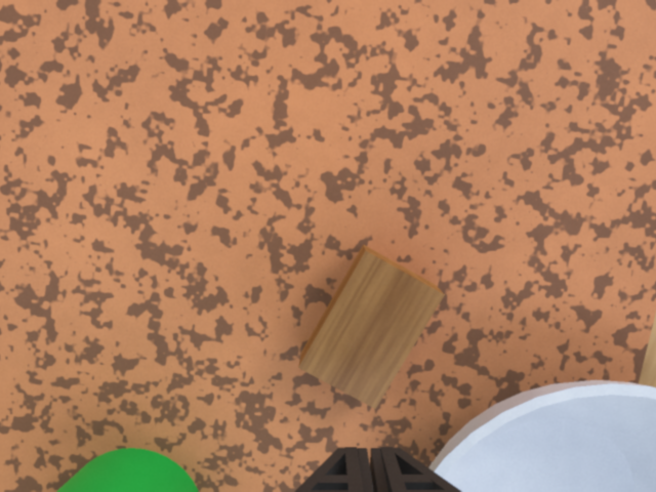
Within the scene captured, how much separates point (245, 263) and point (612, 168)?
123 mm

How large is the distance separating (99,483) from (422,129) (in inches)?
5.76

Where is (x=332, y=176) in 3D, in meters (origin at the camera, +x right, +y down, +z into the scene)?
(0.002, -0.022, 0.167)

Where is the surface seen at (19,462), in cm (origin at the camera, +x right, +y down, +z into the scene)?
(-10.7, 7.5, 18.2)

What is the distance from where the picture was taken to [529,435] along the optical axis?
0.569 ft

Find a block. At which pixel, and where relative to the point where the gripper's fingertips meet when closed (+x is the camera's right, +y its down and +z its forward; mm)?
[370,327], offset (3, -27, 35)

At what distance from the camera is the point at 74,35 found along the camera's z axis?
16.2 centimetres

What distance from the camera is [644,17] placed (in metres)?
0.158

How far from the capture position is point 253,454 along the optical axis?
0.180m

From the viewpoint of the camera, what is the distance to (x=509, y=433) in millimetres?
173

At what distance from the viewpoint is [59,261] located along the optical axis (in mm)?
172

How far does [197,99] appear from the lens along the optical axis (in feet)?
0.538

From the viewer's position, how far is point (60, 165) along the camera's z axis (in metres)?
0.168

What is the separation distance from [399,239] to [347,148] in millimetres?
34
